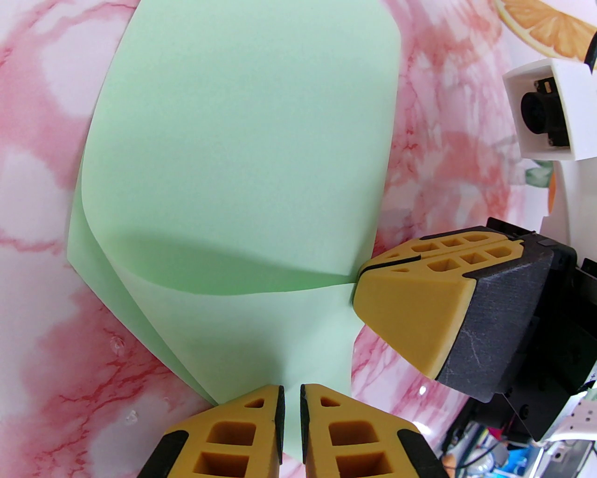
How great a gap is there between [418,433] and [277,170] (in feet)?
0.25

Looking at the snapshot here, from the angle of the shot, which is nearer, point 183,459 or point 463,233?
point 183,459

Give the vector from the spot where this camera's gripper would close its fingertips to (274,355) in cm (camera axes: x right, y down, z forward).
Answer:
(0.1, -1.1, -0.1)

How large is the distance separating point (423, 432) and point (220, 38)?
30.0 centimetres

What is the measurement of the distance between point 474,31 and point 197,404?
350 mm

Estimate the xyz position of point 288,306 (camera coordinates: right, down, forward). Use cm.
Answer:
(0.0, 1.9, 9.2)

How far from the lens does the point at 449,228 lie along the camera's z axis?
0.556 ft

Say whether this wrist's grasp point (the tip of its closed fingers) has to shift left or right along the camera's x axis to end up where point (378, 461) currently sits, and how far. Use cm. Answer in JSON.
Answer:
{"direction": "right", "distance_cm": 2.6}

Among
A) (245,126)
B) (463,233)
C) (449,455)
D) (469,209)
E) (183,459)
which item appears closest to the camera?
(183,459)

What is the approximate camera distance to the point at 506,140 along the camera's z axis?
293mm

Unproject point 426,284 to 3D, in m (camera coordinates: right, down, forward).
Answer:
(0.040, 0.013, 0.086)

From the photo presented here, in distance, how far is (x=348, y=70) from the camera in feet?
0.31

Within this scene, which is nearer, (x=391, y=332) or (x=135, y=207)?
(x=135, y=207)

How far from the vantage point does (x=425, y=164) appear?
13.9 centimetres

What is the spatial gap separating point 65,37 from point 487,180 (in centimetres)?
28.7

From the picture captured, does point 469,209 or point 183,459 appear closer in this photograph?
point 183,459

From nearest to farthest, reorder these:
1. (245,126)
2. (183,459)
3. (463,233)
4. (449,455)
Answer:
(183,459) < (245,126) < (463,233) < (449,455)

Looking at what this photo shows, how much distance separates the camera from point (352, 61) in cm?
9.7

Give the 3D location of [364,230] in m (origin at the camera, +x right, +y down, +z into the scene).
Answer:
(0.027, -0.004, 0.111)

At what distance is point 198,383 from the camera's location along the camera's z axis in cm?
7.5

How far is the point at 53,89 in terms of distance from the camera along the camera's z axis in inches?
1.69

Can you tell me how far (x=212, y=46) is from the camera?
0.212 feet

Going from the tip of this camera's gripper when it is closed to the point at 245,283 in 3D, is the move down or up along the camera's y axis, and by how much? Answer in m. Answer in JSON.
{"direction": "up", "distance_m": 0.035}

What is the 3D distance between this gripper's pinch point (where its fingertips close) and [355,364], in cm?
4.4

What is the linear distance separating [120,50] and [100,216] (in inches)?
1.44

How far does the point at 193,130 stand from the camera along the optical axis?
0.217 feet

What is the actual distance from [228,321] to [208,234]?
0.02 m
